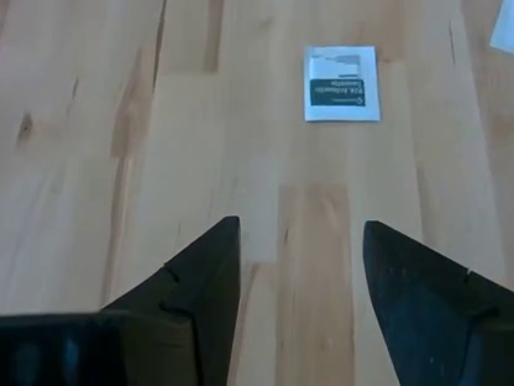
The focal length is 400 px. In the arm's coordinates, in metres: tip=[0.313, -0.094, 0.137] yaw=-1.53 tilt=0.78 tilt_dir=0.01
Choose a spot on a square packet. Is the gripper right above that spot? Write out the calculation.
Square packet: pixel (341, 84)
Where the gripper would land: (283, 295)
Offset right in the image: about 0.042 m
Offset up in the image: about 0.135 m
Image right, in the arm's axes = (cos(yaw), sin(yaw)) = (cos(-1.53), sin(-1.53)) = (0.041, -0.999)
Image up, in the arm's axes = (-sin(yaw), cos(yaw)) = (0.999, 0.041)
Move = offset right * image right + offset up * image up = 0.042 * (0.041, -0.999) + 0.135 * (0.999, 0.041) = (0.137, -0.036) m
New position = tip + move = (0.313, -0.094) + (0.137, -0.036) = (0.450, -0.130) m
Distance to move = sqrt(0.137^2 + (-0.036)^2) = 0.142 m
Lined up (within 0.02 m)? 0.142 >= 0.02, so no
